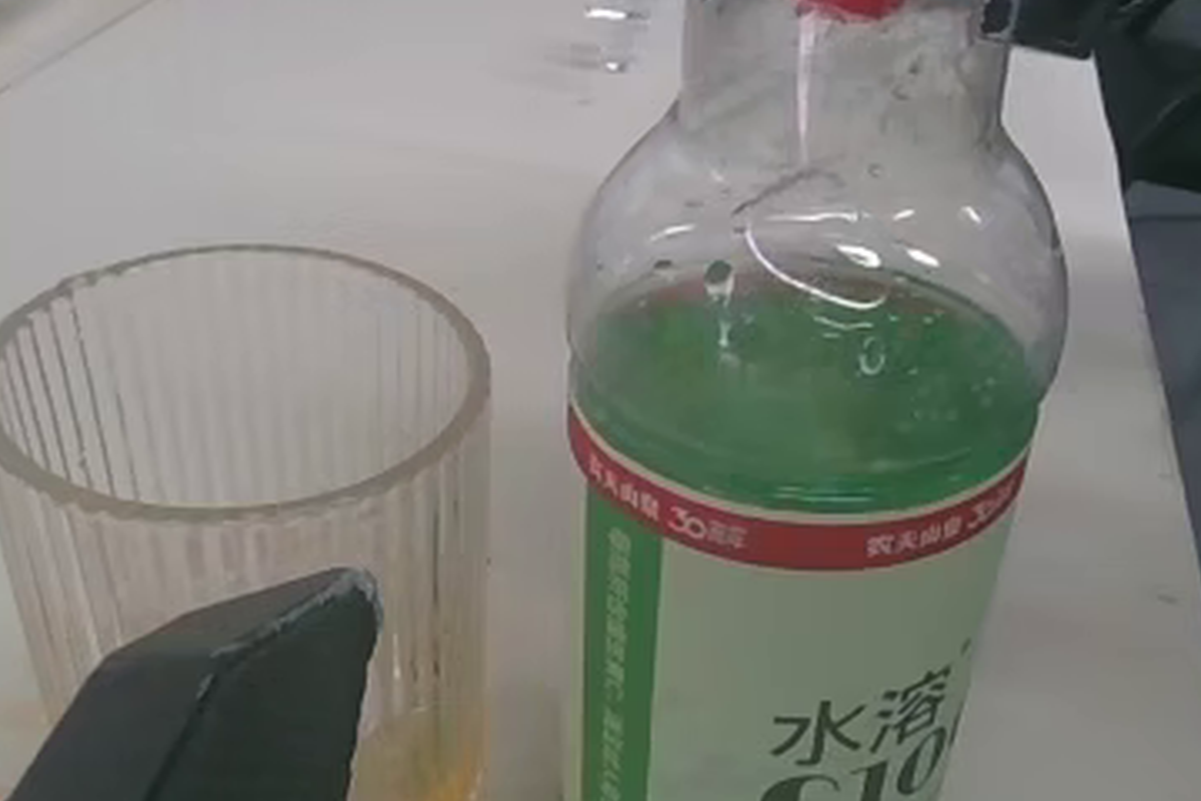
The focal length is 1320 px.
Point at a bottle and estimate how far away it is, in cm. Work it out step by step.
Location: (819, 275)
Opposite edges: (573, 327), (1055, 361)
Size in the image = √((1055 - 573)² + (361 - 327)²) = 483 px
True size ≈ 5.8 cm
Distance from the camera = focal length × true size / size in the image = 1320 × 5.8 / 483 = 15.9 cm
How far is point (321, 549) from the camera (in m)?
0.17
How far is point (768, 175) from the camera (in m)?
0.15
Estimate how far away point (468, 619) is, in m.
0.20
